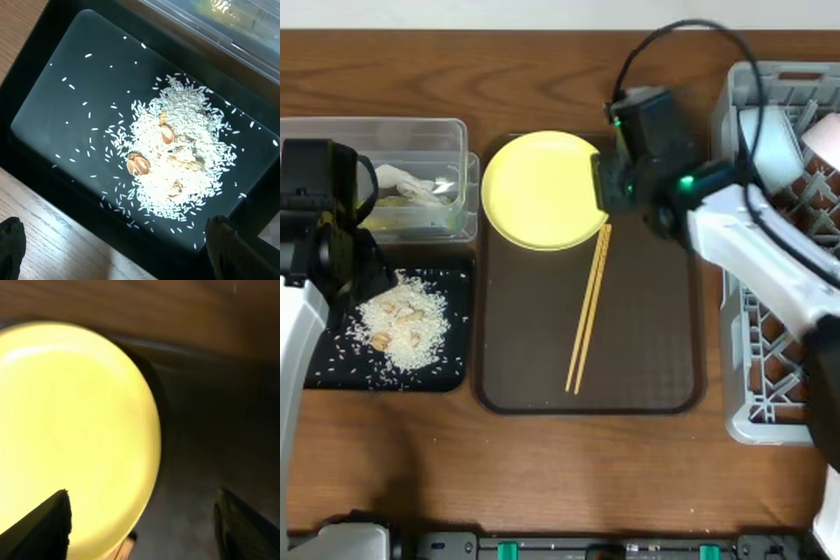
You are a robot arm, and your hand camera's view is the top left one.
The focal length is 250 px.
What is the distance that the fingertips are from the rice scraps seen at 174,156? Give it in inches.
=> 6.8 in
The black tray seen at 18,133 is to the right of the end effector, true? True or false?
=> false
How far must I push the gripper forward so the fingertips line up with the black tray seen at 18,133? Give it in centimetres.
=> 18.6 cm
